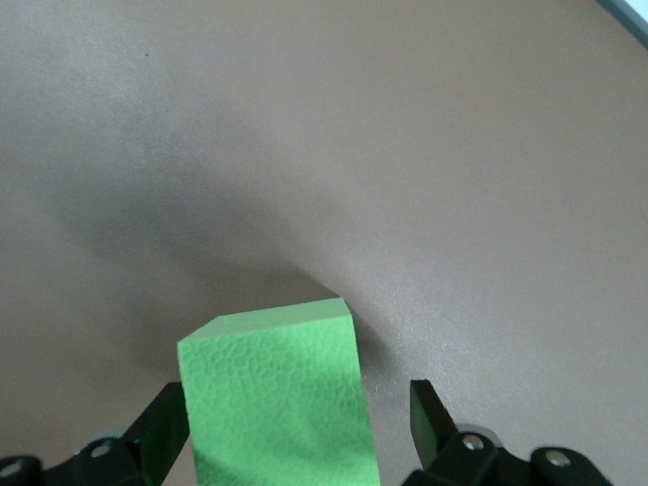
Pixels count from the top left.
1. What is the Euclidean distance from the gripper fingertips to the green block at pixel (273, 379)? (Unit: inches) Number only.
1.6
